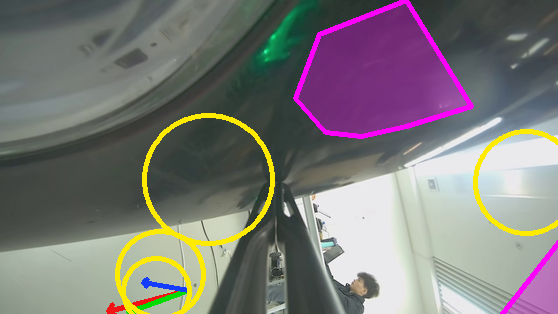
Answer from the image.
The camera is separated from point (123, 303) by 62cm.
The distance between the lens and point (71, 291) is 48cm.
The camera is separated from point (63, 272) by 48cm.
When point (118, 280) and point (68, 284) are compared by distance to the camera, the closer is point (68, 284).
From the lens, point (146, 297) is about 73cm away.
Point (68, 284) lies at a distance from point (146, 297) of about 31cm.
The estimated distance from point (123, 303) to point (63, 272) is 22cm.
